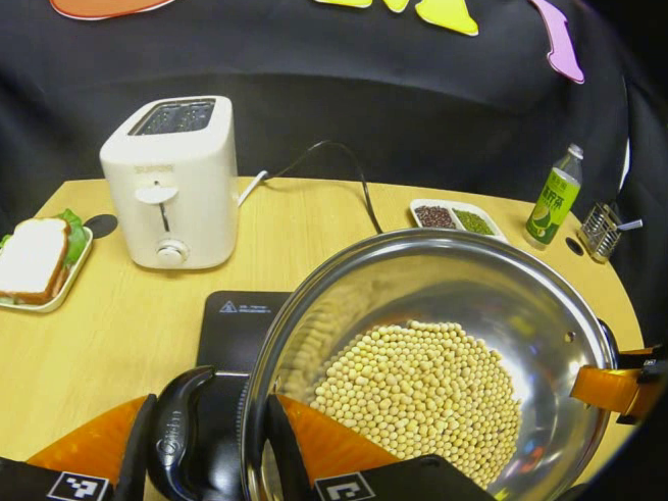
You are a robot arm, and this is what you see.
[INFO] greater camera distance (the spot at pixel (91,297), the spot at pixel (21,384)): the spot at pixel (91,297)
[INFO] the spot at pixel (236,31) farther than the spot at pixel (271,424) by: 284 mm
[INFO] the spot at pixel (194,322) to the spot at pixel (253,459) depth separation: 183 mm
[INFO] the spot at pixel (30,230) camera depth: 254 mm
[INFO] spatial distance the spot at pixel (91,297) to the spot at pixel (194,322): 122 mm
